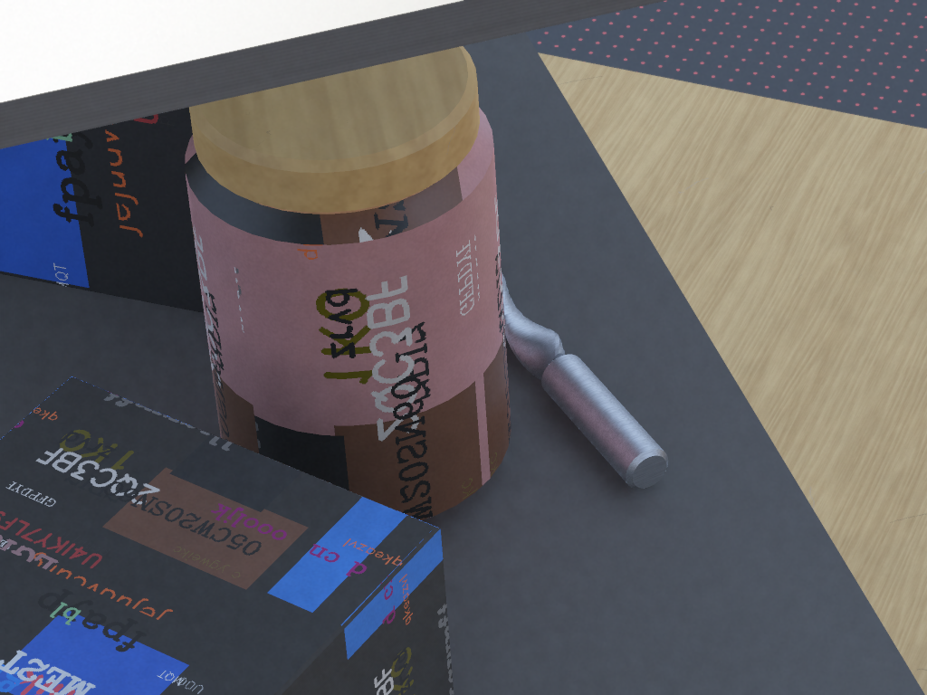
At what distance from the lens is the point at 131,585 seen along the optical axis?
0.707 meters

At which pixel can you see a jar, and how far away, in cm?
(357, 279), 75.1 cm

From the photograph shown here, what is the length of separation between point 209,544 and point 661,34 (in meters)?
1.886

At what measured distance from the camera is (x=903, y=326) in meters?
1.321

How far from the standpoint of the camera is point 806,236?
1.370m

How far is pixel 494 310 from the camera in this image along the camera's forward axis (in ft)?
2.587

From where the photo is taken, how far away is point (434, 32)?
47.2 centimetres

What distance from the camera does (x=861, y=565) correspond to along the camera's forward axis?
1.215 m

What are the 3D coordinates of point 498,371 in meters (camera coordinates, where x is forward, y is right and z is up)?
(0.800, 0.008, -0.006)

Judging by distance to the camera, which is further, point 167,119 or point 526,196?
point 526,196

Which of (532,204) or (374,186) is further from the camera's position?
(532,204)

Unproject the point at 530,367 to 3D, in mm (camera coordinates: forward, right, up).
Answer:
(847, 17, -5)

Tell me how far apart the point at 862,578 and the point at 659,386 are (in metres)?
0.385

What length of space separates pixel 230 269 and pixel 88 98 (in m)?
0.302

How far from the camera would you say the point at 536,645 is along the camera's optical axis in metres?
0.775

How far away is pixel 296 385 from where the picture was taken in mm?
774

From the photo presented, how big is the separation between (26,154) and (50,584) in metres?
0.187
